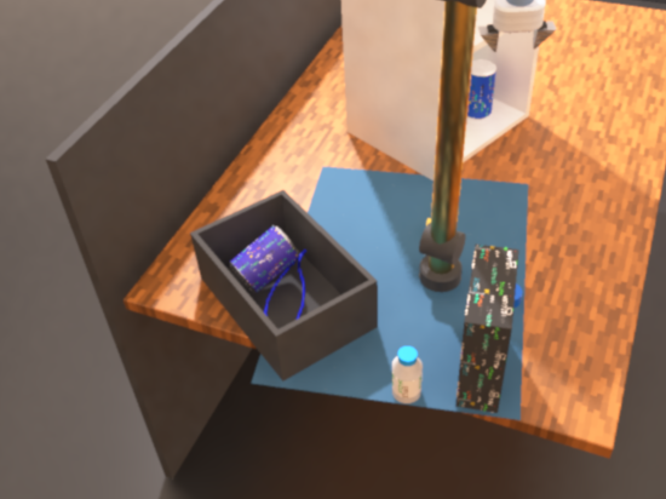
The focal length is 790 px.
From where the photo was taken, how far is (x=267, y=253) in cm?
141.4

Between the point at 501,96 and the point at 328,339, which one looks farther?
the point at 501,96

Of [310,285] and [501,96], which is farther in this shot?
[501,96]

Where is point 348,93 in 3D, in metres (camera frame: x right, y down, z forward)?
(0.034, -0.346, 1.758)

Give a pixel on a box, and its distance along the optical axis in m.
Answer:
[487, 327], 1.136 m

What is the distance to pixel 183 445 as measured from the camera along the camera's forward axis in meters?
1.974

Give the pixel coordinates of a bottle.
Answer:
(407, 376)

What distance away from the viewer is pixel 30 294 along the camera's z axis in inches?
95.91

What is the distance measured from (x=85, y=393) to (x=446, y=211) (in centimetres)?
127.6

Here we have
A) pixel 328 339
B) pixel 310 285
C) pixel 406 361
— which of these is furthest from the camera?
pixel 310 285

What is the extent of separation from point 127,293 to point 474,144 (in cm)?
81.0

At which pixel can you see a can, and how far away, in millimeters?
[264, 259], 1413 millimeters

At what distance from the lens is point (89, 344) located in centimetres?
228.3

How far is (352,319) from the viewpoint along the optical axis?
1353 millimetres

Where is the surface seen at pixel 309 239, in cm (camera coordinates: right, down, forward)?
(-4.4, -1.9, 148.3)

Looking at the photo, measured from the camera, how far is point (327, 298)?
146.4cm

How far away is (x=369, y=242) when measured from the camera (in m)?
1.568

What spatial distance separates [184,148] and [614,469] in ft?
4.166

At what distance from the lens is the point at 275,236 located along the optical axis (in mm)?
1423

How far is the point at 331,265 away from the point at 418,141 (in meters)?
0.382
